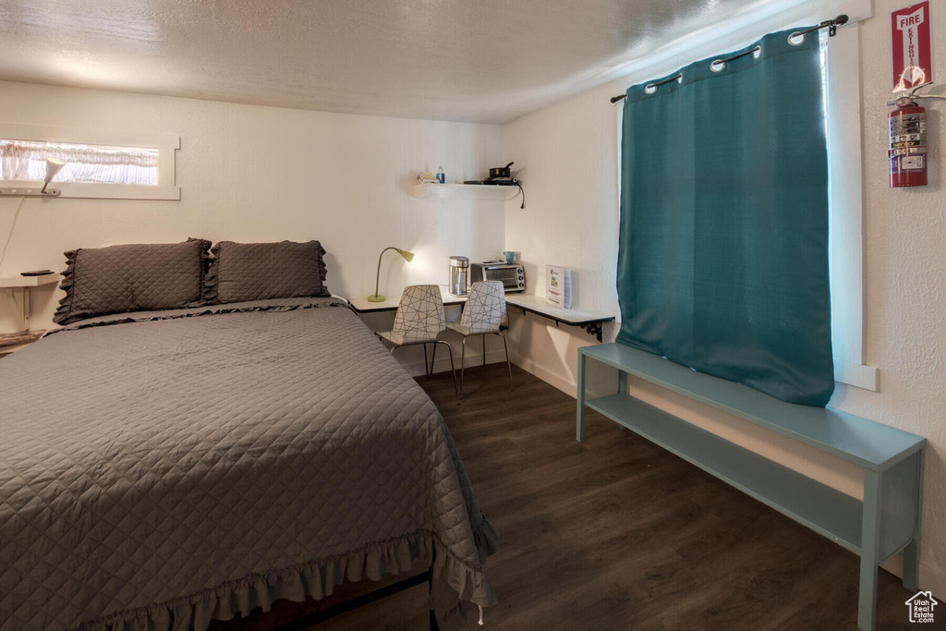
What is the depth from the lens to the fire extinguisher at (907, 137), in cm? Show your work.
Edges: (907, 97), (907, 187)
Actual span across the line of sight ≈ 30.6 cm
Span in pixels = 187 - 97 = 90 px
Focal length ≈ 460 px
Depth = focal length * actual span / span in pixels = 460 * 30.6 / 90 = 156.4 cm
